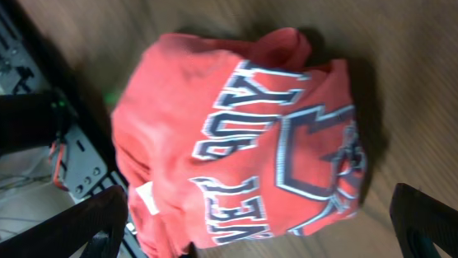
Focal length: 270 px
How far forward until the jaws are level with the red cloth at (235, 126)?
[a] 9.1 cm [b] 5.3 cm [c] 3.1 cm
[a]
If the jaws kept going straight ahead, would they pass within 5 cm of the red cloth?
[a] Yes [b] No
[a]
